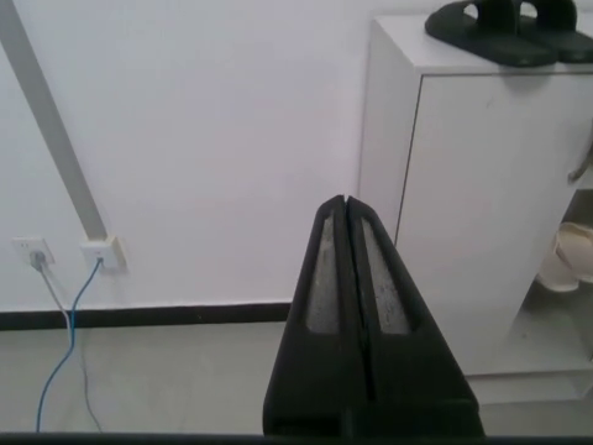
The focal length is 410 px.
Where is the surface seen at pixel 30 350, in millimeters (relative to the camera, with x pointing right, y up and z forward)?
(-672, -323, 1030)

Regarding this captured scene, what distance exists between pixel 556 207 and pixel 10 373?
120.9cm

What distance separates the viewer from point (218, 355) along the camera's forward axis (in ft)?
3.319

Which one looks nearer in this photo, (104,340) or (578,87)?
(578,87)

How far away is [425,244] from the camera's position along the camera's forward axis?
0.575 meters

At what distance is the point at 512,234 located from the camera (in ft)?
1.885

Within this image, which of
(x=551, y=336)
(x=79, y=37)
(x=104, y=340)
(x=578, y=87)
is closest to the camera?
(x=578, y=87)

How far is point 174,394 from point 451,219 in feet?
2.475

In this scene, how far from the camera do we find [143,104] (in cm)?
73.2

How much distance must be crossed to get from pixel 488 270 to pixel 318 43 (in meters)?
0.464

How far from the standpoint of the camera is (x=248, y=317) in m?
1.045

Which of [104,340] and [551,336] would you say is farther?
[104,340]

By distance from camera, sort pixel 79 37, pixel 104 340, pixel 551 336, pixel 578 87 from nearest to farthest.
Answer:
pixel 578 87
pixel 79 37
pixel 551 336
pixel 104 340

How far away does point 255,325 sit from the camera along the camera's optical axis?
106.8 cm

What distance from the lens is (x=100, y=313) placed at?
1.032 meters

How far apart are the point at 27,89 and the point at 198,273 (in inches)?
19.47

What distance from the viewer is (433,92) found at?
43.6cm

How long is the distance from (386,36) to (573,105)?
0.822 feet

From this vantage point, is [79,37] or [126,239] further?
[126,239]

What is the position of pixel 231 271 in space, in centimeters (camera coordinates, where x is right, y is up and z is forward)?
(-15.5, -11.6, 97.0)

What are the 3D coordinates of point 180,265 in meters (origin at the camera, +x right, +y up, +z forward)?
(-0.271, -0.100, 0.955)

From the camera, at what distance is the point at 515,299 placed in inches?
26.36

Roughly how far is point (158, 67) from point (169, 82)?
0.094 ft
